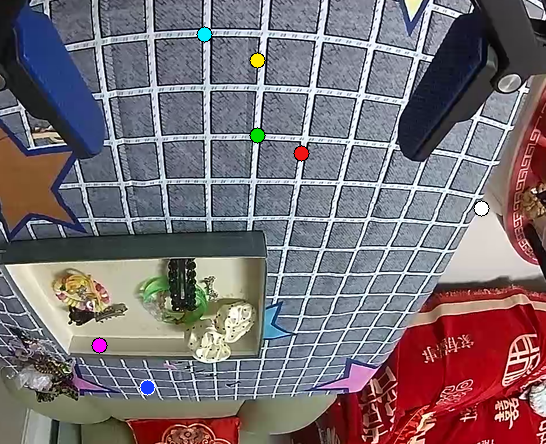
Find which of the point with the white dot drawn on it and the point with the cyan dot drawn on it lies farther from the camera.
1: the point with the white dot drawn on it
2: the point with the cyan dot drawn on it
1

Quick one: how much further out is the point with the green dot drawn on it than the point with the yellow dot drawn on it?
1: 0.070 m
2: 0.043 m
2

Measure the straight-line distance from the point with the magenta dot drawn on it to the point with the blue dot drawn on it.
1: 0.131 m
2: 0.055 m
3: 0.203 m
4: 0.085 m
3

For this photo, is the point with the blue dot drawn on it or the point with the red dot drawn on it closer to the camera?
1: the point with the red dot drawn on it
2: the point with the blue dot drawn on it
1

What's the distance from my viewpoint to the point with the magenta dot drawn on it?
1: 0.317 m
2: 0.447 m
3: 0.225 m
2

